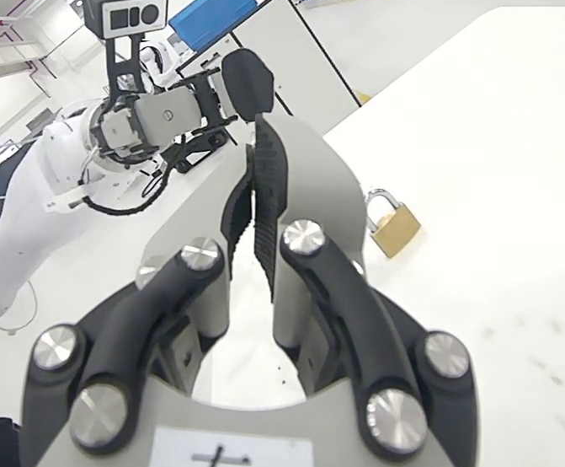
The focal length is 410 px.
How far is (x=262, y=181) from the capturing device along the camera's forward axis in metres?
0.113

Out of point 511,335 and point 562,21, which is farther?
point 562,21

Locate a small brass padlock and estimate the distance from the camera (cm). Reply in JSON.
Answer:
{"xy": [391, 222], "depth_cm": 39.0}

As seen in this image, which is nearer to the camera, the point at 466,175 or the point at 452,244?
the point at 452,244

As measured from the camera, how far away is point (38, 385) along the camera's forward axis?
0.068 metres

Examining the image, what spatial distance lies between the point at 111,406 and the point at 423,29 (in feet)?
10.437

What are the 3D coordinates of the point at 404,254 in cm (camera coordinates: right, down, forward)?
(11.2, 1.6, 39.4)

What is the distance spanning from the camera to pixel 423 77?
1.992 ft

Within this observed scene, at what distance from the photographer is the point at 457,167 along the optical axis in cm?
42.7

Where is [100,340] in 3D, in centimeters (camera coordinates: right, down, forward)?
(-3.2, 1.9, 7.3)

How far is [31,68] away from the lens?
4.940 m

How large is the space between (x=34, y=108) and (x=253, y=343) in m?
5.939

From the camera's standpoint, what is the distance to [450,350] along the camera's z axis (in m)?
0.078

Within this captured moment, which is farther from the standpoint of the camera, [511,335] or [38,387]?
[511,335]

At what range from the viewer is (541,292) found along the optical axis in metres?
0.290

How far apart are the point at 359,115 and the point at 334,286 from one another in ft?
2.061

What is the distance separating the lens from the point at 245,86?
0.286 metres

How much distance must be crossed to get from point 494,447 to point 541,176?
21.4 centimetres
